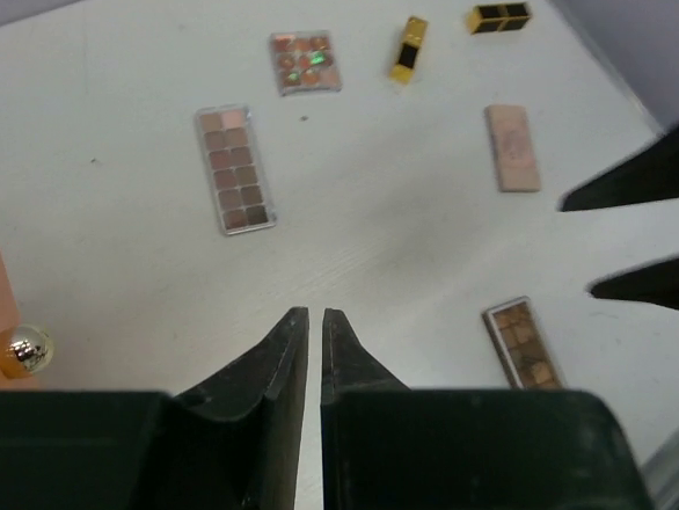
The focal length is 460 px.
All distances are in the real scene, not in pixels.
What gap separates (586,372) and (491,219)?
0.605 feet

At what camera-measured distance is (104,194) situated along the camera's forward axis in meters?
0.412

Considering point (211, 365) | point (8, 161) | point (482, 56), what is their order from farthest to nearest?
point (482, 56)
point (8, 161)
point (211, 365)

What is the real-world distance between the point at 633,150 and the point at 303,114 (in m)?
0.407

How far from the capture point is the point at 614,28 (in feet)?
2.017

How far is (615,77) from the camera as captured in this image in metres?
0.597

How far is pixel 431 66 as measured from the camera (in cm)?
53.2

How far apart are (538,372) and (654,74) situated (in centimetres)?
44.1

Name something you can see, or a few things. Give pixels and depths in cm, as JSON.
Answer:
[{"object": "gold-black lipstick", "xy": [408, 49], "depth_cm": 50.5}, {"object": "pink wedge", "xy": [512, 147], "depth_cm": 51.3}, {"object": "black-gold compact", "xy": [501, 17], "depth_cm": 54.9}]

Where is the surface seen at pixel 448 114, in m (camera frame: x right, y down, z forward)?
(0.123, -0.158, 0.518)

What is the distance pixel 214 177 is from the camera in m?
0.435

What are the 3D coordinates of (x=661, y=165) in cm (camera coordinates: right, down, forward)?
(15.7, -4.4, 22.4)

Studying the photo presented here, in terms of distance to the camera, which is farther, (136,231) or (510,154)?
(510,154)

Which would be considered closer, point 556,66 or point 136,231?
point 136,231

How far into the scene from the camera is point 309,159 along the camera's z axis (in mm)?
465

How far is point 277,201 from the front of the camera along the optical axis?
0.446 metres

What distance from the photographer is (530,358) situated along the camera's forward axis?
17.69 inches

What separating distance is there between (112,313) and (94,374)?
0.172ft
